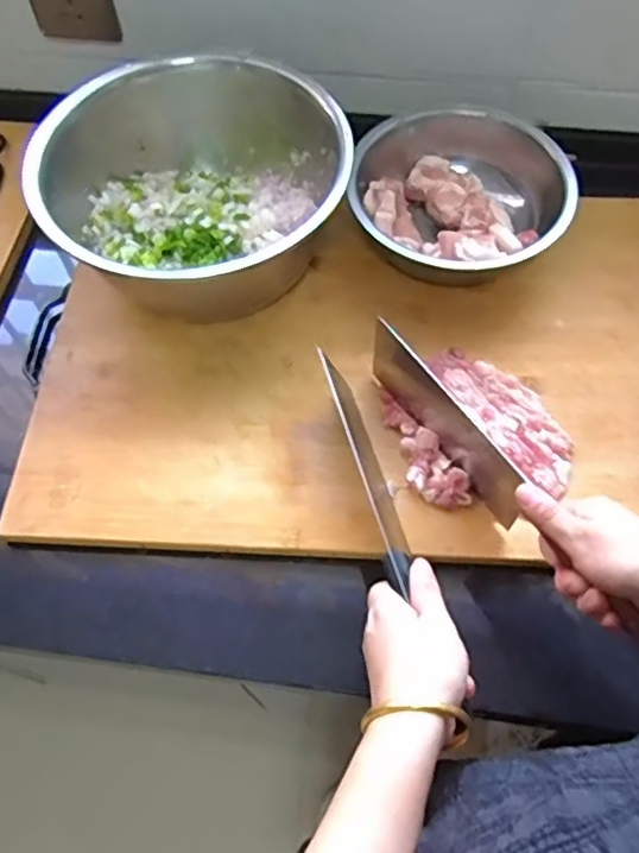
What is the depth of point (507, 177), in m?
0.608
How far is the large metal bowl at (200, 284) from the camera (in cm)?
62.4
